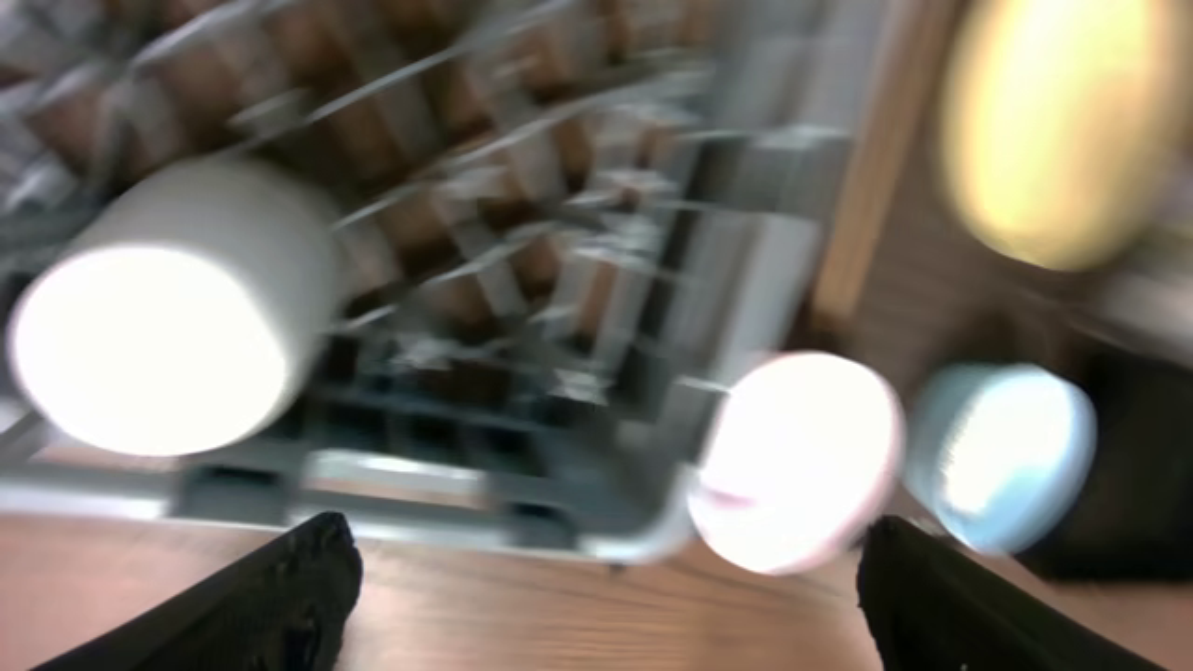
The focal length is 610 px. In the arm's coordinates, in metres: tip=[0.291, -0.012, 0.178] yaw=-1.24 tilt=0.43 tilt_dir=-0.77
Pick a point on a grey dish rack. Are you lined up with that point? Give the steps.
Grey dish rack: pixel (586, 183)
Going straight down, the gripper lands at: (435, 309)
Error right in the picture ≈ 0.069 m
Error up in the picture ≈ 0.053 m
Picture right, in the arm's axes = (cos(yaw), sin(yaw)) = (cos(-1.24), sin(-1.24)) = (0.325, -0.946)
Picture up, in the arm's axes = (-sin(yaw), cos(yaw)) = (0.946, 0.325)
Move = error right × picture right + error up × picture up = 0.069 × (0.325, -0.946) + 0.053 × (0.946, 0.325) = (0.073, -0.048) m
Goal = tip + move = (0.291, -0.012) + (0.073, -0.048) = (0.364, -0.060) m
Distance to move = √(0.073² + (-0.048)²) = 0.087 m
Lined up (within 0.02 m)? 0.087 ≥ 0.02, so no
